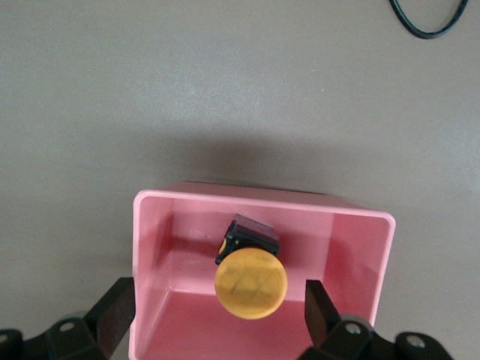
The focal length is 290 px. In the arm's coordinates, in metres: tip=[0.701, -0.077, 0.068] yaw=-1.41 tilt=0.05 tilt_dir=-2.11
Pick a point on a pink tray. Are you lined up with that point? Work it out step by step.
Pink tray: at (335, 241)
Where the gripper would land: (222, 286)
Error right in the picture ≈ 0.086 m
Error up in the picture ≈ 0.002 m
Picture right, in the arm's axes = (cos(yaw), sin(yaw)) = (cos(-1.41), sin(-1.41)) = (0.160, -0.987)
Picture up, in the arm's axes = (-sin(yaw), cos(yaw)) = (0.987, 0.160)
Move = error right × picture right + error up × picture up = 0.086 × (0.160, -0.987) + 0.002 × (0.987, 0.160) = (0.016, -0.085) m
Goal = tip + move = (0.701, -0.077) + (0.016, -0.085) = (0.717, -0.162) m
Distance to move = √(0.016² + (-0.085)²) = 0.086 m
Lined up (within 0.02 m)? 0.086 ≥ 0.02, so no
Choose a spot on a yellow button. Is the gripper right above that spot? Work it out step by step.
Yellow button: at (250, 277)
Where the gripper would land: (222, 286)
Error right in the picture ≈ 0.015 m
Error up in the picture ≈ 0.012 m
Picture right, in the arm's axes = (cos(yaw), sin(yaw)) = (cos(-1.41), sin(-1.41)) = (0.160, -0.987)
Picture up, in the arm's axes = (-sin(yaw), cos(yaw)) = (0.987, 0.160)
Move = error right × picture right + error up × picture up = 0.015 × (0.160, -0.987) + 0.012 × (0.987, 0.160) = (0.014, -0.013) m
Goal = tip + move = (0.701, -0.077) + (0.014, -0.013) = (0.715, -0.090) m
Distance to move = √(0.014² + (-0.013)²) = 0.019 m
Lined up (within 0.02 m)? 0.019 < 0.02, so yes
